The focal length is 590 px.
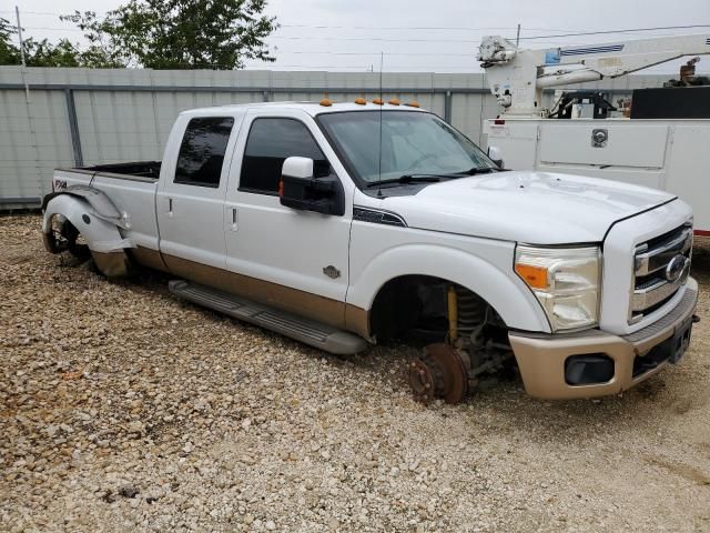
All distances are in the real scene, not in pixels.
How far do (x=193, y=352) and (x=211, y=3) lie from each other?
17884 millimetres

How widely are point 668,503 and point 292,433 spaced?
2017 millimetres

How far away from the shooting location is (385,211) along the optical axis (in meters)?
3.69

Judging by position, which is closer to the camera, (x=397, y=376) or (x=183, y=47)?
(x=397, y=376)

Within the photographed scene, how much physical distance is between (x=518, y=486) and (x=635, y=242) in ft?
4.57

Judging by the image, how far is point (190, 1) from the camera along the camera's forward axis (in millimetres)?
19281

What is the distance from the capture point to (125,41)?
22.0 metres

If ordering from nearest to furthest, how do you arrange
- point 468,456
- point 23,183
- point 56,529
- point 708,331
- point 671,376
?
point 56,529, point 468,456, point 671,376, point 708,331, point 23,183

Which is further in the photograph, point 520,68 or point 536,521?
point 520,68

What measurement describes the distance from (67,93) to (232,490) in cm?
979

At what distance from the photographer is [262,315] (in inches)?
187

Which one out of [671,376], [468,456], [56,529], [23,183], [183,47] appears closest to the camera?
[56,529]

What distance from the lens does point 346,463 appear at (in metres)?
3.24

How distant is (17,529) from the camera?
2.70 metres

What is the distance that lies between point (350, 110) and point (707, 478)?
10.7 ft

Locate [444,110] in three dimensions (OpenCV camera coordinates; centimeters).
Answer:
(181, -317, 1202)

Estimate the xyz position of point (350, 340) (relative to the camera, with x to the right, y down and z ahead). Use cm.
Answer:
(-3, 51, 412)

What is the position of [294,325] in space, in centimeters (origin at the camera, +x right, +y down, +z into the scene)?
(-46, 45, 451)

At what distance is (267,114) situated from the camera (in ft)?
15.2

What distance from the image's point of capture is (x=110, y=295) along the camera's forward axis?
19.9ft

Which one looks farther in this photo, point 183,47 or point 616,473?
point 183,47

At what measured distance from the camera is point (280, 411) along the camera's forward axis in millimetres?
3785

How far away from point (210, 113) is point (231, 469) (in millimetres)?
3243
